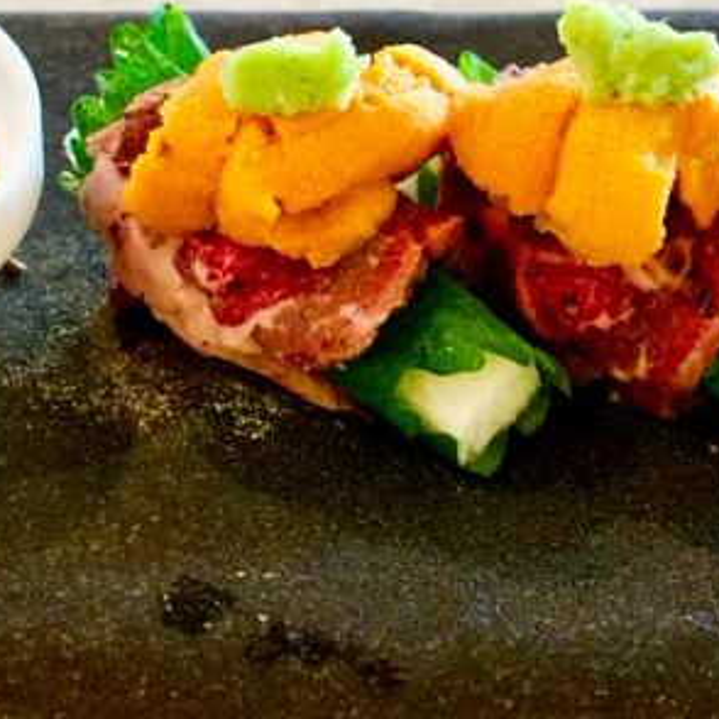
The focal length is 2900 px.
The distance between the lens and the sliced raw beef seen at (258,280) is 37.7 centimetres.
Measured in 3D, the distance from the point at (3,96) to the sliced raw beef seen at (258,280) is 4.4 centimetres.
The point at (375,394) and the point at (661,316) sit about 3.9 centimetres from each other.
The z-distance from the camera to the point at (375,394) is 37.8 centimetres.
The range from the camera to the point at (661,316) is 38.0 centimetres.
The camera is separated from the point at (116,426) by 38.1 centimetres.
